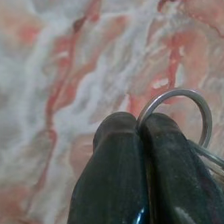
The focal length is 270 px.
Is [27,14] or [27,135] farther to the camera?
[27,135]

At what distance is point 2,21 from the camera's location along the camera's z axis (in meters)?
0.19

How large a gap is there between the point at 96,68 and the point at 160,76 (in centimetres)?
8.7

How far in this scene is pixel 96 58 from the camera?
0.24m

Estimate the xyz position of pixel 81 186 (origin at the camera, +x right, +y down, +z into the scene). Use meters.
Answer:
(-0.007, 0.017, 0.064)

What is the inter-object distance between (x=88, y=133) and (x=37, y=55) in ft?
0.35

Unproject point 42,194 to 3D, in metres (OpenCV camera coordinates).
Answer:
(-0.077, 0.090, 0.305)

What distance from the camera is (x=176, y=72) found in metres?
0.32

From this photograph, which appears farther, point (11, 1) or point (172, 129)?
point (11, 1)

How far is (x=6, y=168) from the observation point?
259mm

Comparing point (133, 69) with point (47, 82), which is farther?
point (133, 69)

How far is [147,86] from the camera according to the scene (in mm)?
299

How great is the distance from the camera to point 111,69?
25.9 centimetres

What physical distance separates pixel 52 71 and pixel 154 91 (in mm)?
127

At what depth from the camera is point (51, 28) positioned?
20.7 centimetres

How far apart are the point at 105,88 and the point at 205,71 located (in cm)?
15.0

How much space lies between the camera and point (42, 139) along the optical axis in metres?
0.26
